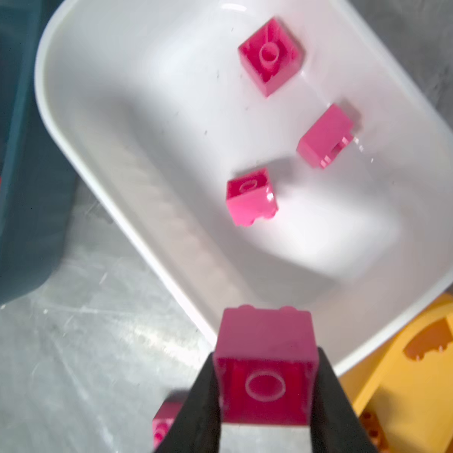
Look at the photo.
* **the pink brick at (x=265, y=353) aperture needed:** 31 mm.
* **distance camera to the pink brick at (x=265, y=353):** 75 mm.
